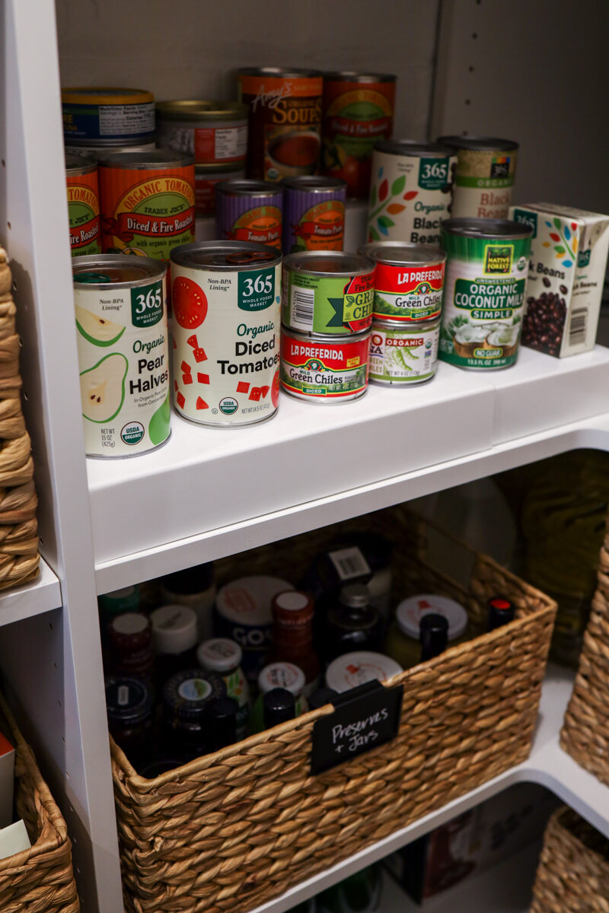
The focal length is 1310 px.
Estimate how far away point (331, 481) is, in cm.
97.5
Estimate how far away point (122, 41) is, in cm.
110.1
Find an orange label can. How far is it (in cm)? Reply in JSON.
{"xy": [282, 120], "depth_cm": 110.1}
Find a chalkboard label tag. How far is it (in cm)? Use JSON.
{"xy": [356, 724], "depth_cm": 103.1}
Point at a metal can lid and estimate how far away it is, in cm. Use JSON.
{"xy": [225, 255], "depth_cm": 94.3}
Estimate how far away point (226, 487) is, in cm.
92.3
